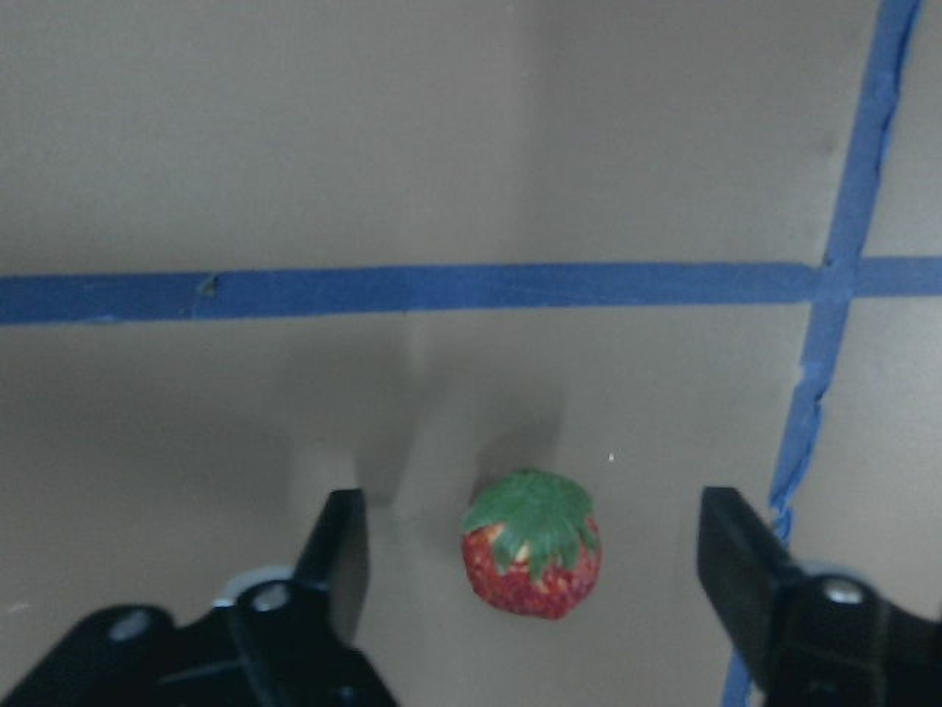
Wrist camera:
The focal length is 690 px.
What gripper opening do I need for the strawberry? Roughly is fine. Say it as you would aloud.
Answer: three centimetres
